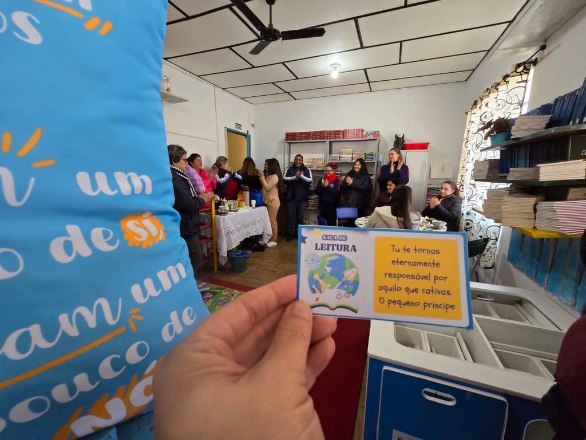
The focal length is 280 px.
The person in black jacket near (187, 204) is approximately 1.4 ft in width.
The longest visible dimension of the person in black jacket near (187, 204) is 4.6 ft.
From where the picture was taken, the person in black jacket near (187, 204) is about 9.5 ft away.
